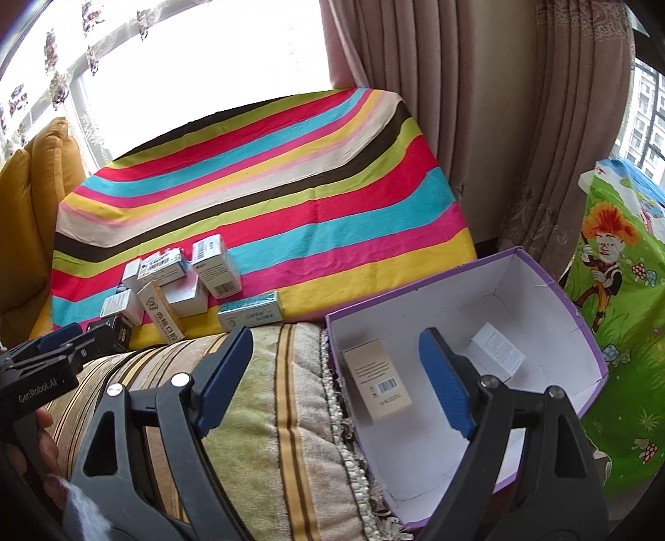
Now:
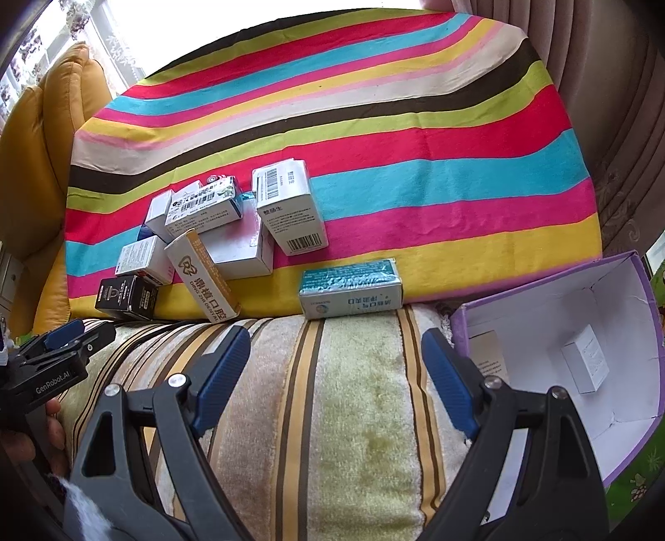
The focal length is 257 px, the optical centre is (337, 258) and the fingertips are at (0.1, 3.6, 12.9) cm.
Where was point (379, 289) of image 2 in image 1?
[263, 306]
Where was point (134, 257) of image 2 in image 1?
[115, 304]
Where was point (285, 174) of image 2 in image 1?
[208, 244]
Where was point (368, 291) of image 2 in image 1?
[257, 308]
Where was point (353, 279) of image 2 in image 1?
[250, 303]
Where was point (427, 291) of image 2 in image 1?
[305, 311]
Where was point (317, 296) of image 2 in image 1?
[227, 314]
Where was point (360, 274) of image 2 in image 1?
[255, 301]
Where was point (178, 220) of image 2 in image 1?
[146, 276]
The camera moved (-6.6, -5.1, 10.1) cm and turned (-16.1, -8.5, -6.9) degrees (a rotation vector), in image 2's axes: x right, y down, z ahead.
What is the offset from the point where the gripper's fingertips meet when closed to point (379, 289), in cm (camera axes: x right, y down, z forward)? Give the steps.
Same point in image 1: (263, 306)
Lens distortion: too large to triangulate
Depth by eye ≈ 16.5 cm
Right of the camera = (x - centre x) * depth / focal length = (379 - 337) * 16.5 / 257 = 2.7 cm
Down from the camera = (y - centre y) * depth / focal length = (289 - 258) * 16.5 / 257 = 2.0 cm
Offset = (right, down, depth) - fingertips = (2.7, 2.0, 16.5) - (0.1, 3.6, 12.9) = (2.6, -1.6, 3.6) cm
Is that point where the fingertips would close? no
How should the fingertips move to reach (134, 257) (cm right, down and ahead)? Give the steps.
Same point in image 1: (115, 304)
Lens distortion: too large to triangulate
Depth by eye ≈ 20.9 cm
Right of the camera ≈ -21.6 cm
Down from the camera ≈ 0.0 cm
Offset = (right, down, depth) - fingertips = (-21.6, 0.0, 20.9) - (0.1, 3.6, 12.9) = (-21.7, -3.6, 8.0) cm
Is that point where the fingertips would close? no
